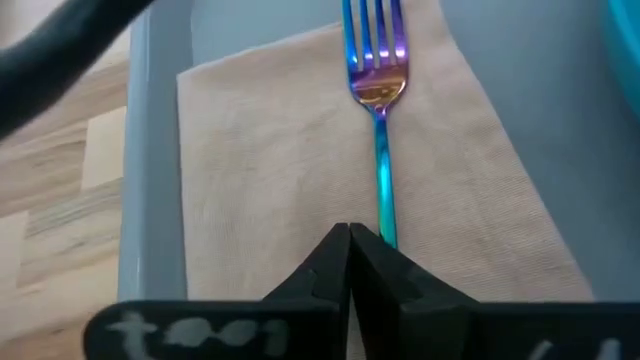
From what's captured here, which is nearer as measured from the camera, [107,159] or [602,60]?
[602,60]

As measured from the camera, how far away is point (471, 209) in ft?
0.342

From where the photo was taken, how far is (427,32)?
0.132 m

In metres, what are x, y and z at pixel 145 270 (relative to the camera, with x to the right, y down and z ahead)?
(-0.060, 0.030, 0.109)

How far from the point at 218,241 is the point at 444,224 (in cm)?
7.9

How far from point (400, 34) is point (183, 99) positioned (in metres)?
0.096

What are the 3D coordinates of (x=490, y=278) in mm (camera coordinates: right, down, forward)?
(50, 29, 96)

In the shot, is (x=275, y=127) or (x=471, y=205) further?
(x=275, y=127)

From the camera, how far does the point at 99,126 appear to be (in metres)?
0.156

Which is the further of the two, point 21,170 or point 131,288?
point 21,170

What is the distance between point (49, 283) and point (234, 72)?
0.379 ft

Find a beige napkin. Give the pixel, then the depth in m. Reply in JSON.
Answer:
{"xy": [280, 150], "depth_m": 0.127}

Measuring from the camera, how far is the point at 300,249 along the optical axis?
0.367ft

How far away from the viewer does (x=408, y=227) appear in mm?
107

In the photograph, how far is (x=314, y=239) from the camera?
0.112 metres

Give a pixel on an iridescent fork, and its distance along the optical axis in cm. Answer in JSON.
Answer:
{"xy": [378, 90], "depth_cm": 12.2}

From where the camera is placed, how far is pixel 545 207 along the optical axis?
0.331 ft

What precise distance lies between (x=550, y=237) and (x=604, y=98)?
54 mm

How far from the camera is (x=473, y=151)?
0.112 m
